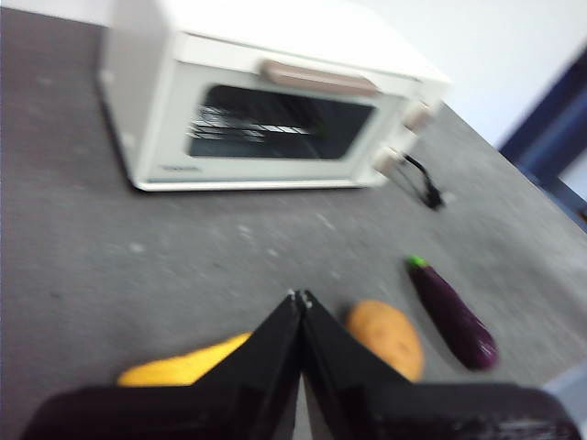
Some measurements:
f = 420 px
**Question:** How much depth separates the potato at pixel 390,337 from the spot at 11,97, in centimeters? Answer in JSON.
**Answer:** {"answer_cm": 9.9}

**Question:** How much depth separates the spot at 374,223 from the spot at 461,29, in centimeters? Answer in JSON.
**Answer:** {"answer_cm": 51.8}

**Question:** How much depth separates the spot at 326,388 from the spot at 41,274, in centimeters? Answer in JSON.
**Answer:** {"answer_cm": 27.3}

**Question:** How much depth separates the spot at 122,221 from the spot at 38,66, in centimeters? Answer in JSON.
**Answer:** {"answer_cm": 12.4}

**Question:** Compute the norm of the vector from the spot at 41,274 to the potato at pixel 390,337. Use centimeters. Answer in JSON.
**Answer:** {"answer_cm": 31.2}

